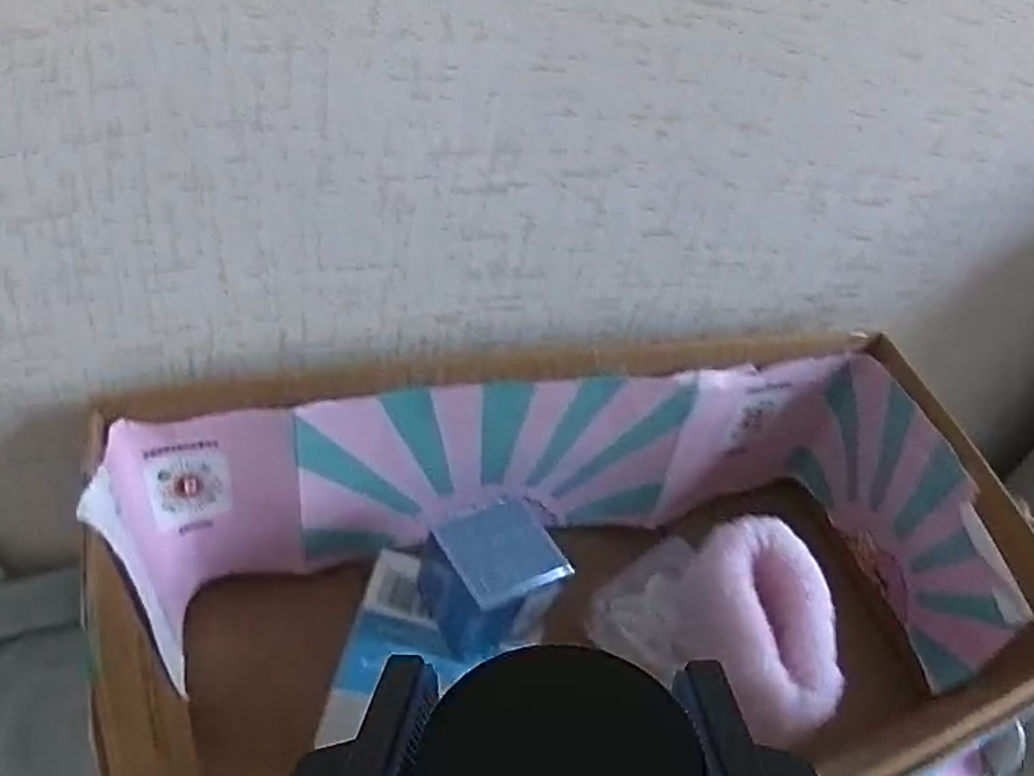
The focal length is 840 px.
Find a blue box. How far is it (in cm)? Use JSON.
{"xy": [489, 568], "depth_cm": 27.2}
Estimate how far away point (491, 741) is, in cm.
10.0
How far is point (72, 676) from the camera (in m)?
0.27
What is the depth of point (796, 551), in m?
0.29
